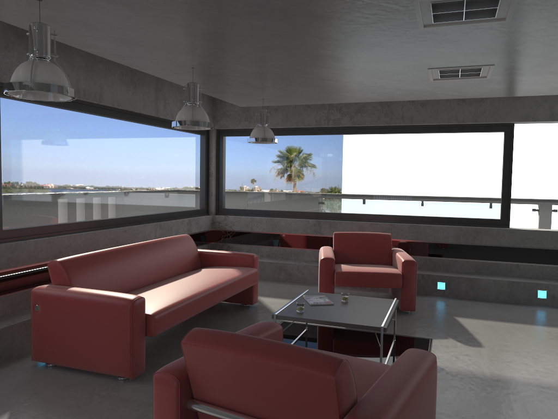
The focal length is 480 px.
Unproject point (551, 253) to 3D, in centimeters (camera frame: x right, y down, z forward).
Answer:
(376, 61, 667)

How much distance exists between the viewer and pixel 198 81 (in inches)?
204

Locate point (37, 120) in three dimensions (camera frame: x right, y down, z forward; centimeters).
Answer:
(-249, -91, 498)

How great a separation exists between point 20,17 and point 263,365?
9.03 feet

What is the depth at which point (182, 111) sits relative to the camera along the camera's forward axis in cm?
447

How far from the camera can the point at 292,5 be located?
287 centimetres

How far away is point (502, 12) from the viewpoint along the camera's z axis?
295cm

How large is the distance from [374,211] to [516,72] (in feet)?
11.4

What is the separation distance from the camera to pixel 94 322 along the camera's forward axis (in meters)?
3.83

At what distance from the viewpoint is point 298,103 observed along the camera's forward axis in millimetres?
6598

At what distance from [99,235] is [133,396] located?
2631mm

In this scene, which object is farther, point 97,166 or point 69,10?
point 97,166

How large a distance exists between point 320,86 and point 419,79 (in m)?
1.06

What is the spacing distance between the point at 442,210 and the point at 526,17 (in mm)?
4541

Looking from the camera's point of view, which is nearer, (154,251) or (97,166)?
(154,251)

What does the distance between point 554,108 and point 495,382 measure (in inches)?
170

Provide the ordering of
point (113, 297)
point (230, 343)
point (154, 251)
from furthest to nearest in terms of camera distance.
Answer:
1. point (154, 251)
2. point (113, 297)
3. point (230, 343)

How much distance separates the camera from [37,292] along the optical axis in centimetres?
402

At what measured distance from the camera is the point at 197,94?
454 cm

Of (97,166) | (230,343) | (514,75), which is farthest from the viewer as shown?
(97,166)

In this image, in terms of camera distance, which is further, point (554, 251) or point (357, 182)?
point (357, 182)

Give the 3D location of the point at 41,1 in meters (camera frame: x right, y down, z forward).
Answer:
(-1.42, -1.24, 2.88)

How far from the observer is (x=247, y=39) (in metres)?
3.59
